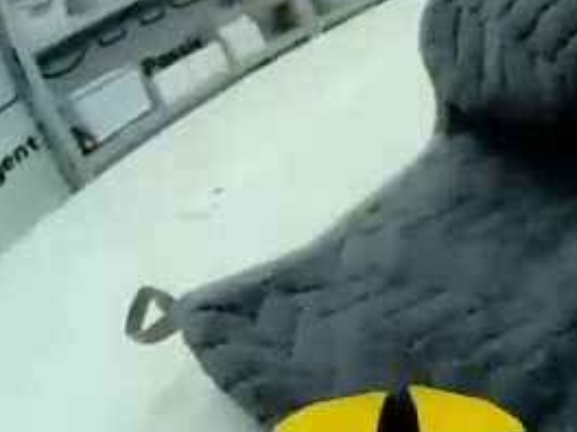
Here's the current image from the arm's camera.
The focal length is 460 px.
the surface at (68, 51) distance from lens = 90.5 inches.
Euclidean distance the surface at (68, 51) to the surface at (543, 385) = 107.7 inches.
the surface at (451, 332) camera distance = 5.2 inches.
